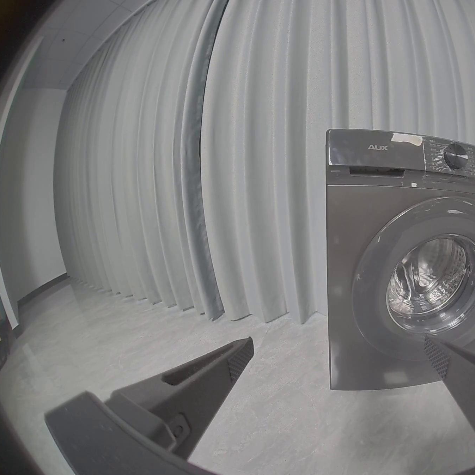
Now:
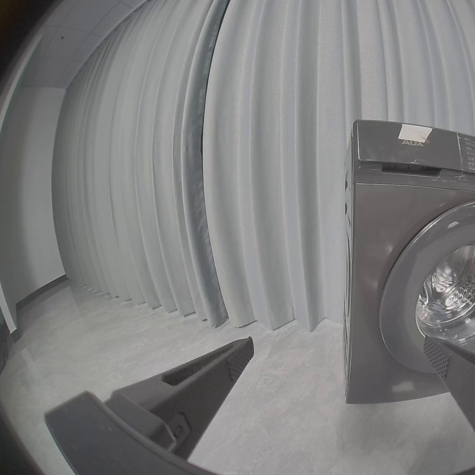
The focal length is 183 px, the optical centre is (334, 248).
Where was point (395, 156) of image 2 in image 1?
[361, 160]
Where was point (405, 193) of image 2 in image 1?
[371, 192]
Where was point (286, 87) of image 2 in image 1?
[277, 95]
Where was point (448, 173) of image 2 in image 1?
[412, 173]
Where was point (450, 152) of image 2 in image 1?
[414, 154]
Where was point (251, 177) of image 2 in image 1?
[245, 179]
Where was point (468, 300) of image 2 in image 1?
[448, 294]
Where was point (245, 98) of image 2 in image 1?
[240, 105]
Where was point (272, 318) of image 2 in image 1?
[265, 311]
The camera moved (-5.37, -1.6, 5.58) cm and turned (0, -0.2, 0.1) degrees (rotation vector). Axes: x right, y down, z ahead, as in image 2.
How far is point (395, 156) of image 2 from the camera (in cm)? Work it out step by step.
In image 1: (361, 160)
Lens distortion: too large to triangulate
Depth by eye: about 30.4 cm
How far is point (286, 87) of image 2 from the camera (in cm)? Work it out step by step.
In image 1: (277, 95)
Lens distortion: too large to triangulate
Depth by eye: about 60.1 cm
